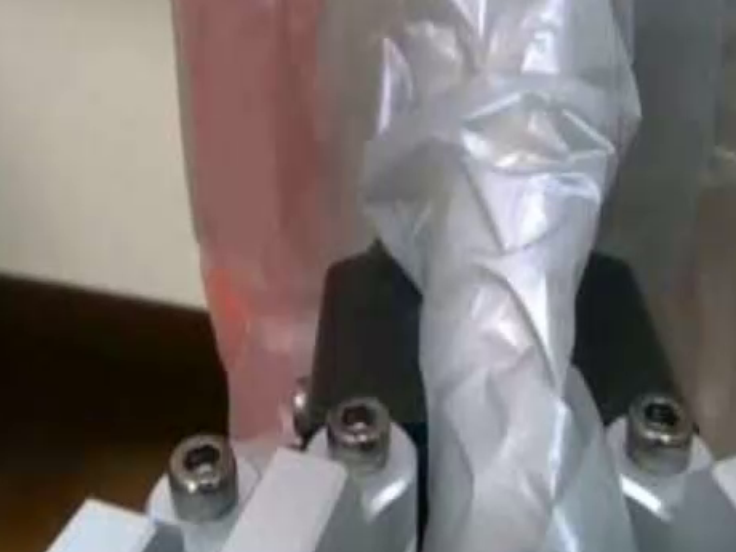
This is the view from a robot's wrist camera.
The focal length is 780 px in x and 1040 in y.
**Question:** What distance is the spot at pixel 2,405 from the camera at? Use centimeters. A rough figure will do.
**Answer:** 61 centimeters

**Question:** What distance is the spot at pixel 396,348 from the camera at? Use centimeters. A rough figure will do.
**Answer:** 11 centimeters

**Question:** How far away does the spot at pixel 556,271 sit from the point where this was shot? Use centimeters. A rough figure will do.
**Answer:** 10 centimeters

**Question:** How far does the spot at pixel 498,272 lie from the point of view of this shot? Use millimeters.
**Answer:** 101 millimeters

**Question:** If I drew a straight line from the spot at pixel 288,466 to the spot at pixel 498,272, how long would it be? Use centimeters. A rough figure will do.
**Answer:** 3 centimeters

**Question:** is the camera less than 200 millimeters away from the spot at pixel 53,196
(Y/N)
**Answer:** N

